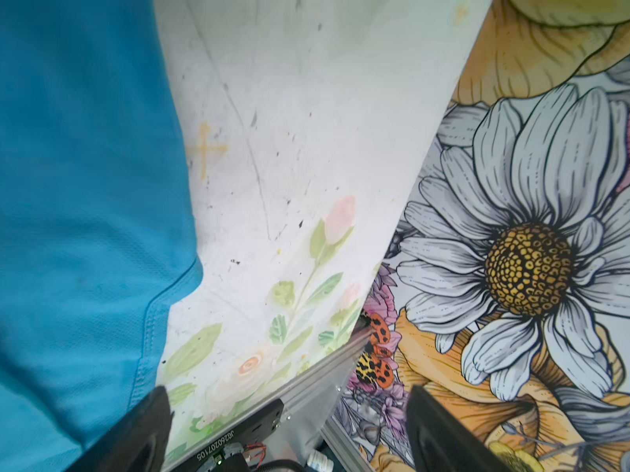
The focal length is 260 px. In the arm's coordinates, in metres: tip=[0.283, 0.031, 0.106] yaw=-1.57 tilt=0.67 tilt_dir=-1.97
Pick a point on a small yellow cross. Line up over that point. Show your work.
Small yellow cross: at (204, 148)
Going straight down, the gripper lands at: (194, 258)
Error right in the image ≈ 0.022 m
Error up in the image ≈ 0.049 m
Image right, in the arm's axes = (cos(yaw), sin(yaw)) = (cos(-1.57), sin(-1.57)) = (0.001, -1.000)
Image up, in the arm's axes = (-sin(yaw), cos(yaw)) = (1.000, 0.001)
Move = error right · image right + error up · image up = 0.022 · (0.001, -1.000) + 0.049 · (1.000, 0.001) = (0.049, -0.022) m
Goal = tip + move = (0.283, 0.031) + (0.049, -0.022) = (0.332, 0.009) m
Distance to move = √(0.049² + (-0.022)²) = 0.054 m
Lined up before moving (within 0.02 m)? 0.054 ≥ 0.02, so no
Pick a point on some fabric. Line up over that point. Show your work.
Fabric: at (57, 262)
Going straight down, the gripper lands at: (194, 258)
Error right in the image ≈ -0.052 m
Error up in the image ≈ 0.022 m
Image right, in the arm's axes = (cos(yaw), sin(yaw)) = (cos(-1.57), sin(-1.57)) = (0.001, -1.000)
Image up, in the arm's axes = (-sin(yaw), cos(yaw)) = (1.000, 0.001)
Move = error right · image right + error up · image up = -0.052 · (0.001, -1.000) + 0.022 · (1.000, 0.001) = (0.022, 0.052) m
Goal = tip + move = (0.283, 0.031) + (0.022, 0.052) = (0.305, 0.083) m
Distance to move = √(0.022² + 0.052²) = 0.056 m
Lined up before moving (within 0.02 m)? 0.056 ≥ 0.02, so no
